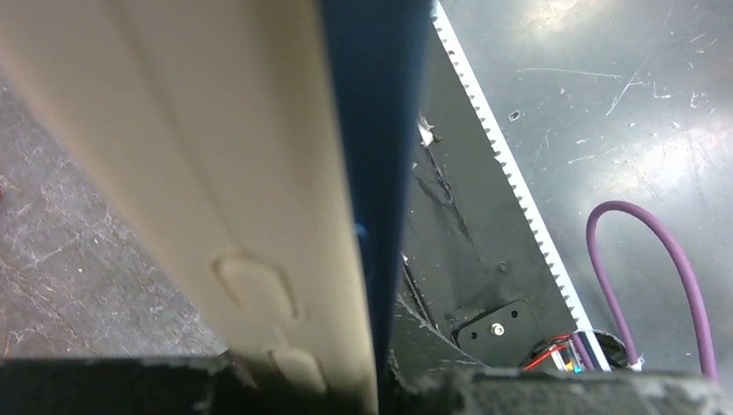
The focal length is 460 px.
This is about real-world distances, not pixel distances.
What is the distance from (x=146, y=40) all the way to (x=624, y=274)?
468 mm

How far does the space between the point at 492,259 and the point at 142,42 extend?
396 millimetres

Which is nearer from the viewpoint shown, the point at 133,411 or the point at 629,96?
the point at 133,411

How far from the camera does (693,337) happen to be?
0.430 meters

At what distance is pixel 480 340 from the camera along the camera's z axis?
0.391 m

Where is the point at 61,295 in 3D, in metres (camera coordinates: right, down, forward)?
(-0.245, 0.071, 0.357)

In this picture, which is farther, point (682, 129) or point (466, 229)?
point (682, 129)

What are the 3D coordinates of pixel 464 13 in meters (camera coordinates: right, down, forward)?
(0.086, -0.173, 0.416)

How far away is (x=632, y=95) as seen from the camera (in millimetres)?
434

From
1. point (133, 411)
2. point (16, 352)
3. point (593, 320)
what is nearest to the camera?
point (133, 411)

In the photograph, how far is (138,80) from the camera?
0.119ft

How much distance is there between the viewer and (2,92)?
0.360 m

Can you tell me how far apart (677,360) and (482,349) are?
192mm

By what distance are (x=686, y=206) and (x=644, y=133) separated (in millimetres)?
79

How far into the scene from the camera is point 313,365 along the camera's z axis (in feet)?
0.189

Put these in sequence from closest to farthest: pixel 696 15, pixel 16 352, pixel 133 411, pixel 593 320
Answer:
1. pixel 133 411
2. pixel 16 352
3. pixel 593 320
4. pixel 696 15

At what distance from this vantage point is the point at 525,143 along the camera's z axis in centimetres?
41.6

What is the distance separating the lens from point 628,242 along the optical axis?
0.425 metres

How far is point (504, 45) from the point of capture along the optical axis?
419mm

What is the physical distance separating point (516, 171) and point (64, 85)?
1.344 feet

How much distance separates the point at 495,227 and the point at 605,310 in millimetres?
128

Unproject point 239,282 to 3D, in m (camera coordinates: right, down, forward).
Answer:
(-0.013, 0.008, 0.048)

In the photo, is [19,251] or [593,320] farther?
[593,320]
